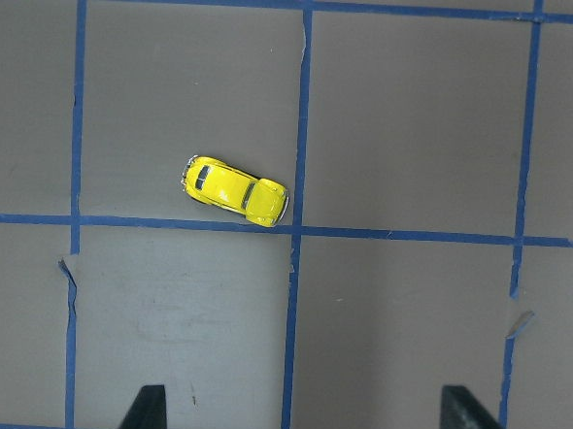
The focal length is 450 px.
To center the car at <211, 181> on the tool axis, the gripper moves 6.7 cm left and 7.9 cm up.
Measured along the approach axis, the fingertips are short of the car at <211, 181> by 30.0 cm.
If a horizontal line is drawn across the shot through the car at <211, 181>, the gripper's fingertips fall below it.
